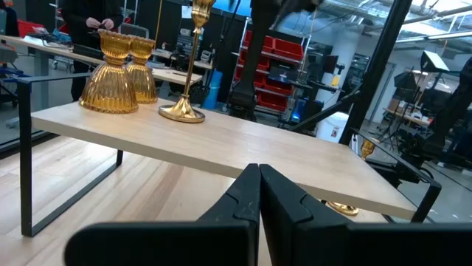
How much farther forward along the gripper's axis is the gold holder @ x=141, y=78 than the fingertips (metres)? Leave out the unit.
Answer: 0.266
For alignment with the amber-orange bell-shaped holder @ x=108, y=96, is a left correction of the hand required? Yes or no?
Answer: Yes
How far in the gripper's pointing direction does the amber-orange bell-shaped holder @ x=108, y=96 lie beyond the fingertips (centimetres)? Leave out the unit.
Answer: 18.7
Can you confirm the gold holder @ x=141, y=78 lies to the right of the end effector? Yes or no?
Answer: No
